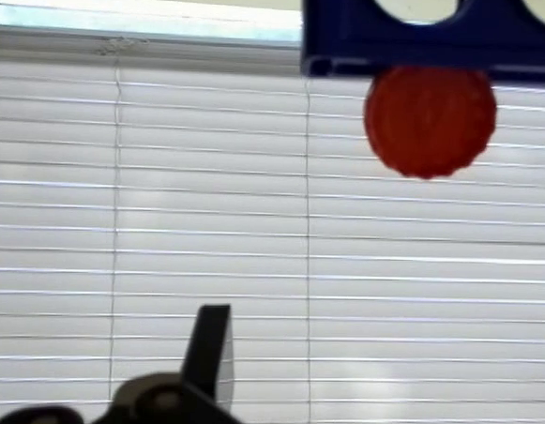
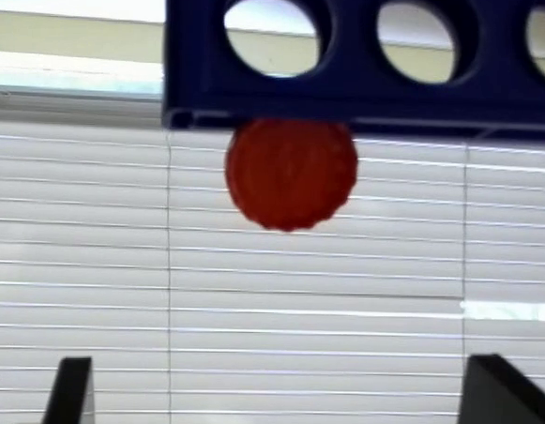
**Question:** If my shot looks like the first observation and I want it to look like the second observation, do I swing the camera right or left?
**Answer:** right

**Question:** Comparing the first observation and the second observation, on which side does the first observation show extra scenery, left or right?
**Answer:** left

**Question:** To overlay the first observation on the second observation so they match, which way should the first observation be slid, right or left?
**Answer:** left

